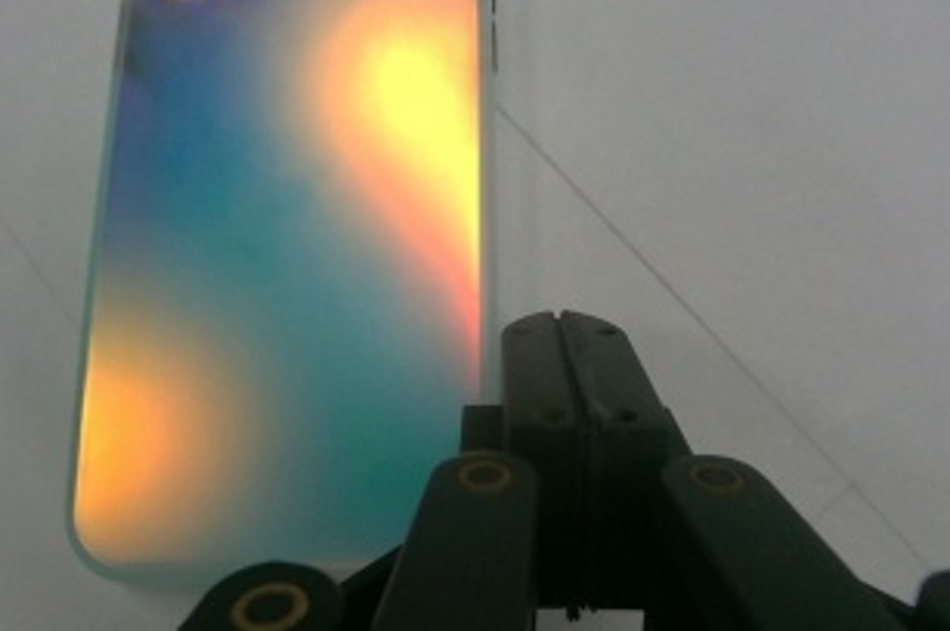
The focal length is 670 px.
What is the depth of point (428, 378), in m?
0.12
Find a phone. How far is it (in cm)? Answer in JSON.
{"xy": [283, 375], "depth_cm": 12.4}
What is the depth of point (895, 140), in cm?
12.7
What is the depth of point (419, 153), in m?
0.13
